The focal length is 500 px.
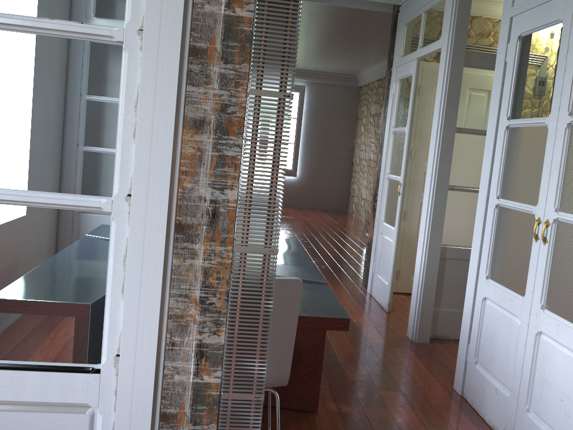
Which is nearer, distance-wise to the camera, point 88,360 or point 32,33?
point 32,33

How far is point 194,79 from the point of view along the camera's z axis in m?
1.24

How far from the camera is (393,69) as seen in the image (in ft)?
15.4

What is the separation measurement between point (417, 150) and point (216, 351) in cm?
392

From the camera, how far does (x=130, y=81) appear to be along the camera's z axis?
125cm

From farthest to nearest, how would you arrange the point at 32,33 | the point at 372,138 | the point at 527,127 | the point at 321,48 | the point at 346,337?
the point at 372,138, the point at 321,48, the point at 346,337, the point at 527,127, the point at 32,33

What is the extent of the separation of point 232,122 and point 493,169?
6.62ft

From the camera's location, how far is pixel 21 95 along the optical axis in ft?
4.07

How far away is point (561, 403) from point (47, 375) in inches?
79.4

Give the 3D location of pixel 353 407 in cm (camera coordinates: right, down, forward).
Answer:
(36, 103, 276)

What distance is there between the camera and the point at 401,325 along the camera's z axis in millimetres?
4125

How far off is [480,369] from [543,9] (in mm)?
1924

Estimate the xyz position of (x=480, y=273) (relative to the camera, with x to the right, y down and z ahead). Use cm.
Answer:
(111, 33, 288)

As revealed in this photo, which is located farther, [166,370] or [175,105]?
[166,370]

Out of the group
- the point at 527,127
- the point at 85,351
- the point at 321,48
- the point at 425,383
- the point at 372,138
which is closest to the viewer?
the point at 85,351

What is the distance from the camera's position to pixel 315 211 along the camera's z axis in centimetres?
1077

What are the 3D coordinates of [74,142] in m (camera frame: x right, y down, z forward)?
(-0.54, -0.19, 1.27)

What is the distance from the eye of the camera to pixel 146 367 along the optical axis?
1.35 meters

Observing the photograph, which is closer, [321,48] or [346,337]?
[346,337]

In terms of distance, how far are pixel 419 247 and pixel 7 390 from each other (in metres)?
2.99

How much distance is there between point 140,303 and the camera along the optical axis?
4.34ft

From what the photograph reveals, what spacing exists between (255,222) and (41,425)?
2.58ft

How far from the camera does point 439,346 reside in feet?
12.3
